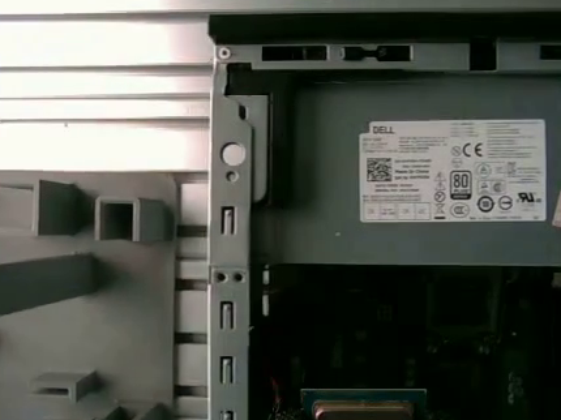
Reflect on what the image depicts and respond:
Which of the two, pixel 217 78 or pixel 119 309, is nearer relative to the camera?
pixel 217 78

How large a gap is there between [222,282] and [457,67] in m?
0.128

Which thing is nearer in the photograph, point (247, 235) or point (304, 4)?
point (247, 235)

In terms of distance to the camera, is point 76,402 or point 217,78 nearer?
point 217,78

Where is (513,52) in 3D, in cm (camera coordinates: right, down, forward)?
(9.4, -6.4, 20.0)

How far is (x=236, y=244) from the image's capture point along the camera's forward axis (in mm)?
210

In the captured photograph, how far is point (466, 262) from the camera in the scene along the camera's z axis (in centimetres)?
21.1

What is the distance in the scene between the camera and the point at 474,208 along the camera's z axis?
0.210 m

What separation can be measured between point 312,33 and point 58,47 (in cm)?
27.5

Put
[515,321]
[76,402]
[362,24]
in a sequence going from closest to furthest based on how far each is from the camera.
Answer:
[362,24], [515,321], [76,402]

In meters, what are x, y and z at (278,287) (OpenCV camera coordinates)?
(-0.001, 0.052, 0.346)

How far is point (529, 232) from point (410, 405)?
0.334 ft

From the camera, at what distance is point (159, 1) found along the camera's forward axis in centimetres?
40.0

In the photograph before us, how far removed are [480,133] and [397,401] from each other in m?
0.120

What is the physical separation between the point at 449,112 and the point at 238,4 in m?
0.233

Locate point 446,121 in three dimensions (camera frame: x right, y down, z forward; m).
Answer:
(0.070, -0.037, 0.213)

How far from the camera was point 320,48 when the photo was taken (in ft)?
0.698

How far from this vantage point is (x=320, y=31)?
0.210m

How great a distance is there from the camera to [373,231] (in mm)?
217

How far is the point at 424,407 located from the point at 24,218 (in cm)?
35.1

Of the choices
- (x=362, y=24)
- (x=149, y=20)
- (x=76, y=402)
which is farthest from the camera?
(x=149, y=20)

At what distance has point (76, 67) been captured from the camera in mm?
410

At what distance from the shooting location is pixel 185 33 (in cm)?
39.6
